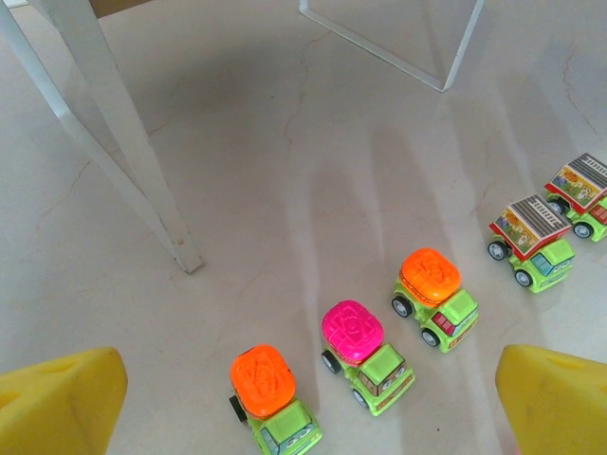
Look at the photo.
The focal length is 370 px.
Operator: To slide the orange-topped car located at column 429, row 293 to the horizontal centre of the photo, which way should it move, left or right?
Robot: Left
Operator: Which half of a non-mirrored copy of this photo contains the orange-topped car, right or left?
Robot: Right
